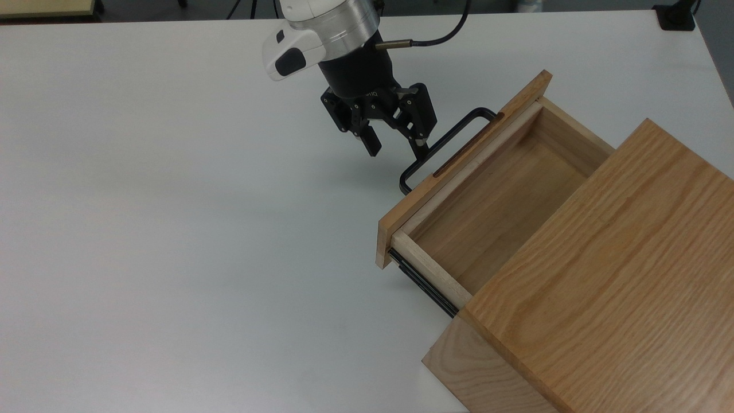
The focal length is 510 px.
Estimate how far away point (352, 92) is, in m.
0.555
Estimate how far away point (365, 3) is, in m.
0.504
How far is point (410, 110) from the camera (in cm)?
56.6
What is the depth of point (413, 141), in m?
0.611
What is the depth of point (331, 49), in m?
0.511
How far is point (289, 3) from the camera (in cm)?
48.8
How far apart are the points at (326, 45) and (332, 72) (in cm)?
3.9
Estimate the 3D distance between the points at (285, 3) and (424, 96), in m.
0.176
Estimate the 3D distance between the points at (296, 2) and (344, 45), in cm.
6.1
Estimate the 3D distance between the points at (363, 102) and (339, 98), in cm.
4.5
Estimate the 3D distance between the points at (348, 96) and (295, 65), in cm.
6.9
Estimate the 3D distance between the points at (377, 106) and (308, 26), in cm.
12.5
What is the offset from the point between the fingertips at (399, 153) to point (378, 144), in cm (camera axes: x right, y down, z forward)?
-2.6, -1.4, 2.1
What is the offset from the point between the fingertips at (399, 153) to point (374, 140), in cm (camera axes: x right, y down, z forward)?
-3.3, -1.9, 1.3
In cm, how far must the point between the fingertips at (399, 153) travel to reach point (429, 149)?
5.0
